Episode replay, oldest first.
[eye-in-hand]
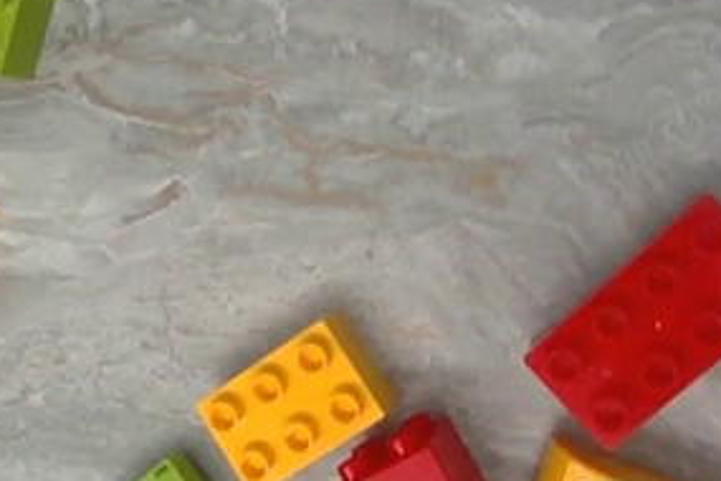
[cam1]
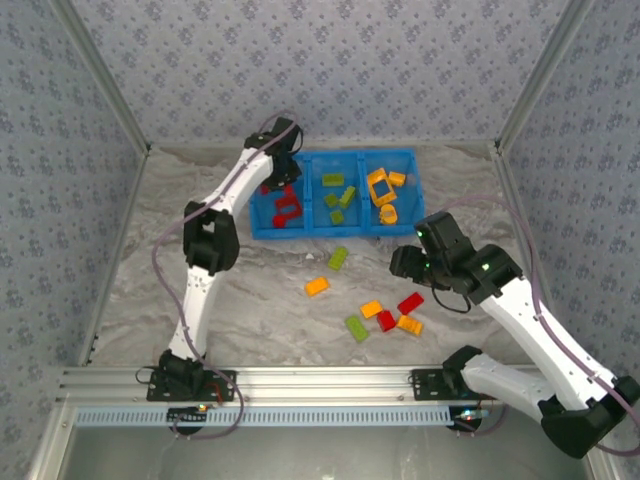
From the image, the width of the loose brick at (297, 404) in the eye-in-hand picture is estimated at 3.2 centimetres.
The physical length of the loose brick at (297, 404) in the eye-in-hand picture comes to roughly 5.1 centimetres.
